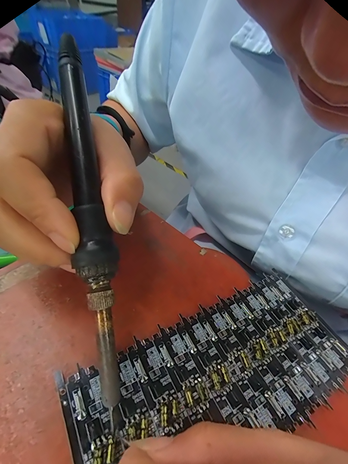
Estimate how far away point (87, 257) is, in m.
0.115
